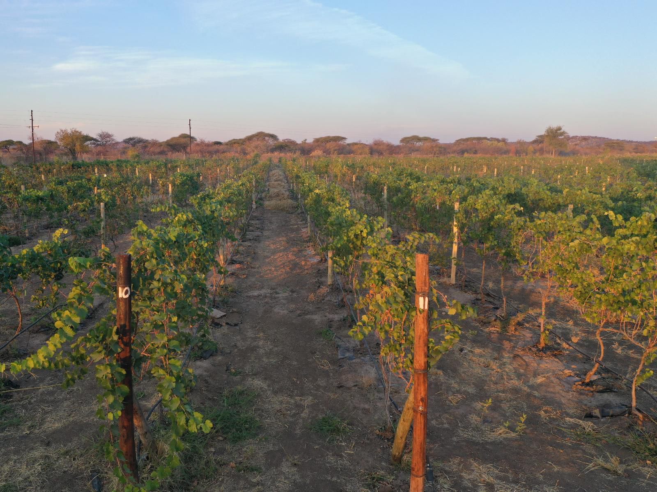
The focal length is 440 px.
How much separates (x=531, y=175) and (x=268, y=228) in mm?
21615

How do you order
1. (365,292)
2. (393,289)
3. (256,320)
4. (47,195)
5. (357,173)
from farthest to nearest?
(357,173) → (47,195) → (365,292) → (256,320) → (393,289)

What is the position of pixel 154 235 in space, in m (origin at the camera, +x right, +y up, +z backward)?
(-1.82, 0.11, -4.64)

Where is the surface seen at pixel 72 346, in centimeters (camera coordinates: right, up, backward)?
(-200, -79, -346)

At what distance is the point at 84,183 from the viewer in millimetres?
16375

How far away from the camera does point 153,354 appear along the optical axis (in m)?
3.66

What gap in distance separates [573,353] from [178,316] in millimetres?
6103

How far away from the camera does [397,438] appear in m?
4.45

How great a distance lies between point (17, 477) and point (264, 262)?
857 cm

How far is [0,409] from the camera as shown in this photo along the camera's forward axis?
5262mm

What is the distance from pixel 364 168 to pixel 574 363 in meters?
29.9

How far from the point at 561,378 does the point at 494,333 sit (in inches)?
65.2

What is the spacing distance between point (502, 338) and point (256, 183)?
1929 centimetres

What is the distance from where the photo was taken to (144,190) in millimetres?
20156

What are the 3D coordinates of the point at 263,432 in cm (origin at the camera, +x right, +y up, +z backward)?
(-74, -211, -502)

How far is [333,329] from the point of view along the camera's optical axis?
7941 millimetres

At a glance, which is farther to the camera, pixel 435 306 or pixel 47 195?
pixel 47 195

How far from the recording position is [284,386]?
607 cm

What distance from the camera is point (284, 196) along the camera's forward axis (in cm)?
2595

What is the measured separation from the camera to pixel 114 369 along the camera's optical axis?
3340 mm

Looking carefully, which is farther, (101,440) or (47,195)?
(47,195)

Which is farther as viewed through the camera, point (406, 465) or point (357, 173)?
point (357, 173)

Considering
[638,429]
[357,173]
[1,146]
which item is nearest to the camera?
[638,429]
